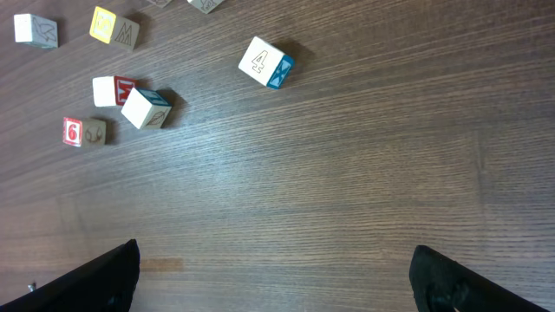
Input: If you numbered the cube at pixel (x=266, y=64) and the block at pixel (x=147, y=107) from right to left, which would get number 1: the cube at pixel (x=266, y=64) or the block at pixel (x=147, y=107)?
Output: the cube
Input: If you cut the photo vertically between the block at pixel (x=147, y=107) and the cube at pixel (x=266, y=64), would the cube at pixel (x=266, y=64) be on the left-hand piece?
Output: no
